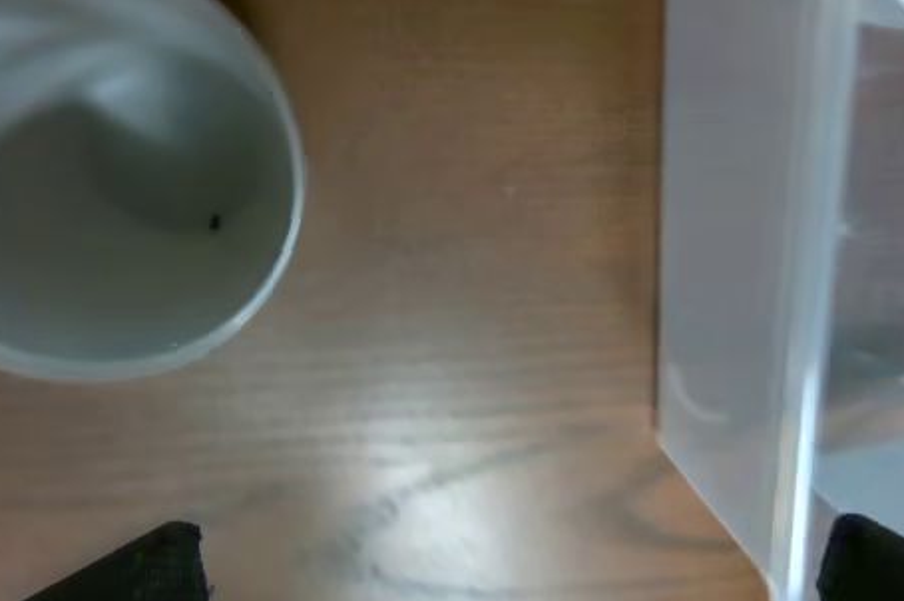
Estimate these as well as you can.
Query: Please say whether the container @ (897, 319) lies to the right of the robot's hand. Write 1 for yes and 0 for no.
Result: 1
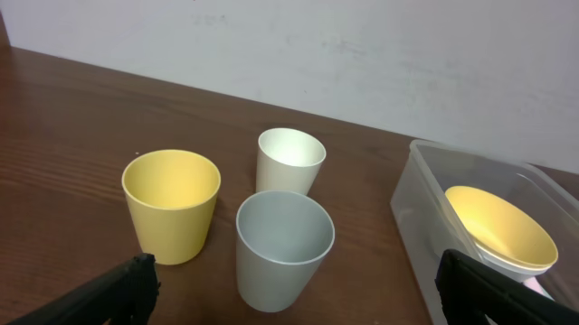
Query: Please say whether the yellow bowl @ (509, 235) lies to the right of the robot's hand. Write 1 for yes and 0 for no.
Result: 1
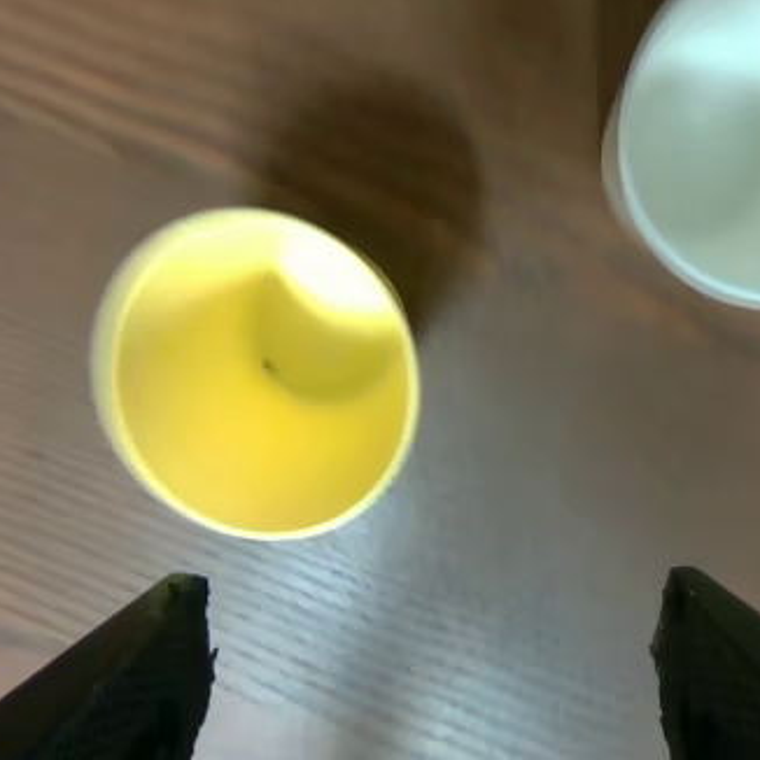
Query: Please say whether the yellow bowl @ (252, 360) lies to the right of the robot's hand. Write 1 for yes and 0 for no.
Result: 0
